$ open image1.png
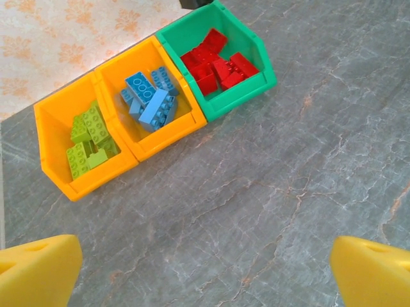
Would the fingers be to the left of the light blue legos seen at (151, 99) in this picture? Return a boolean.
false

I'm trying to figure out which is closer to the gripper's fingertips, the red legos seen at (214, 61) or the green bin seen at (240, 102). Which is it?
the green bin

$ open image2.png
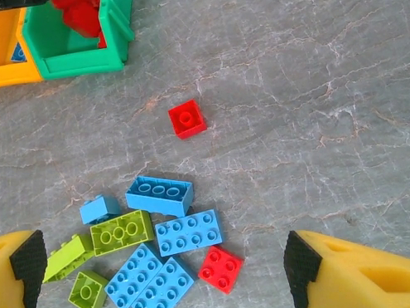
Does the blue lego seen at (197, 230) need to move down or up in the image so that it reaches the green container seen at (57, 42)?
up

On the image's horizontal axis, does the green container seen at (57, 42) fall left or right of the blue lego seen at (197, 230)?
left

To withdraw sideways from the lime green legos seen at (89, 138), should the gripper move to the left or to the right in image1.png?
right

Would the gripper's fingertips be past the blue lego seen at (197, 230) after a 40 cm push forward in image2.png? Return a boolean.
true

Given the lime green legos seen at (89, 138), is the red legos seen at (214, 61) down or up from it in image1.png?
up

